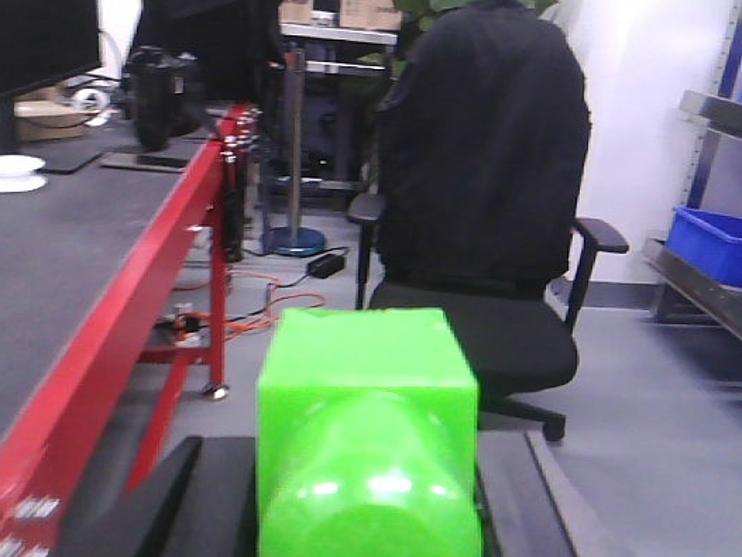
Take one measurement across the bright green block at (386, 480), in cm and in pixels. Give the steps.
True size ≈ 3.0 cm
Endpoints: (256, 480), (476, 480)
Size in pixels = 476 − 256 = 220 px
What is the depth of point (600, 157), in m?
2.527
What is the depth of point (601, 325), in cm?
262.3
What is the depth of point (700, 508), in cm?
174.7
